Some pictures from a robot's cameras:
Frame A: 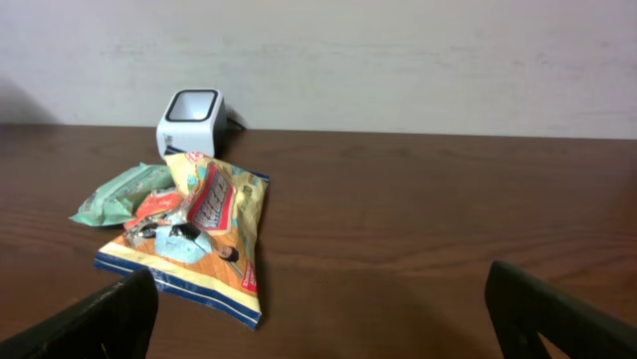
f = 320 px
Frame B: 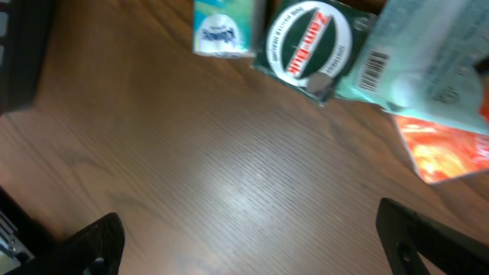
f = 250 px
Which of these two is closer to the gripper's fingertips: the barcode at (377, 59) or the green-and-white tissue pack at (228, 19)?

the barcode

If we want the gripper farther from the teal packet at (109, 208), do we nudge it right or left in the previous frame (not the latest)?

right

